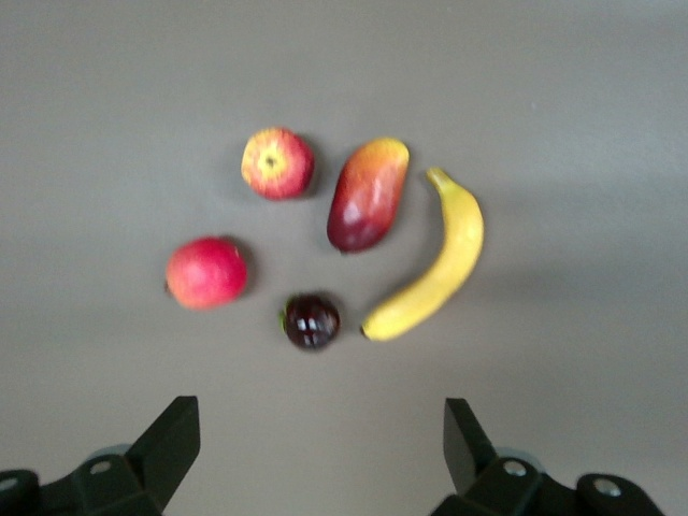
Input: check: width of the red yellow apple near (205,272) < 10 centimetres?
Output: yes
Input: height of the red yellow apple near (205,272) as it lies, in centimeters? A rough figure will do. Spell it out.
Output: seven centimetres
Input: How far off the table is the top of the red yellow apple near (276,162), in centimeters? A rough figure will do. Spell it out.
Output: six centimetres
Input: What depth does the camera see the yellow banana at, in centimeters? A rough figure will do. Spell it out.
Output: forty-one centimetres
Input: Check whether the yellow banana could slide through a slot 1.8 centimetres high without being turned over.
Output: no
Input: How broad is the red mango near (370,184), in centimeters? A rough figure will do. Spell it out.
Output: six centimetres
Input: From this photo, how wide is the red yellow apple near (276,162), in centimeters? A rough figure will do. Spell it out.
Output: seven centimetres
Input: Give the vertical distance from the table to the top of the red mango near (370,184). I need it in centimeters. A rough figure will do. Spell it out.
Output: five centimetres
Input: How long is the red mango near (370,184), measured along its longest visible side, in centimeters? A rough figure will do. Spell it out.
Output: twelve centimetres
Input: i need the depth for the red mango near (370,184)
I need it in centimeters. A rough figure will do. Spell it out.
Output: thirty-nine centimetres
